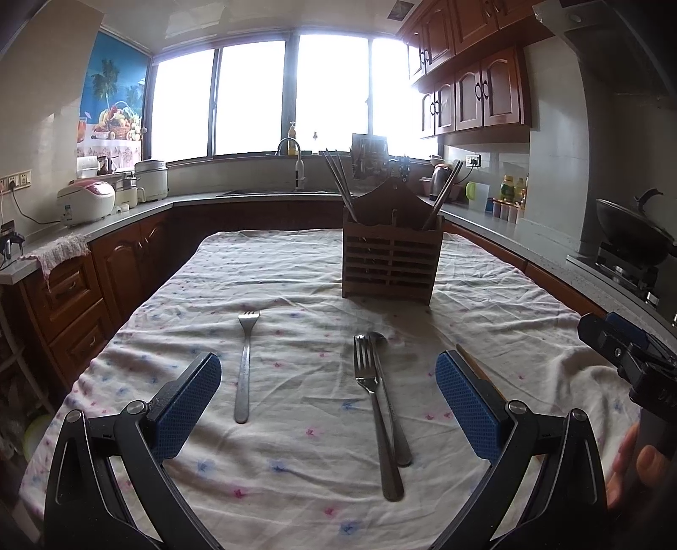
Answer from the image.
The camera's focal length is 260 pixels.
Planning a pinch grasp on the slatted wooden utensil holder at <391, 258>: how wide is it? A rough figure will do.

144 mm

